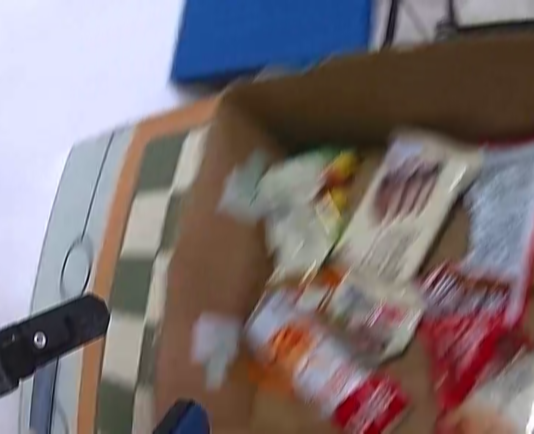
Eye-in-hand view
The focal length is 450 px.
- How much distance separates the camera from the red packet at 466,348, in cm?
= 22.9
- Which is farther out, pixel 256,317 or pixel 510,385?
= pixel 256,317
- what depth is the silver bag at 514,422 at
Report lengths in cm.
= 20.6
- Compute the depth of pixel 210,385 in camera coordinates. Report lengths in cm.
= 31.8
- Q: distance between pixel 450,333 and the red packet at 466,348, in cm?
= 1.6
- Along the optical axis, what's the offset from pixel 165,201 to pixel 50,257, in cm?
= 17.3
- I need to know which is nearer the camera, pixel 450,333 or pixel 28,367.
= pixel 28,367
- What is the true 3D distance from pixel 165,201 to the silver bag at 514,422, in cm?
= 42.6
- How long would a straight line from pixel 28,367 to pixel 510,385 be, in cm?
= 24.8
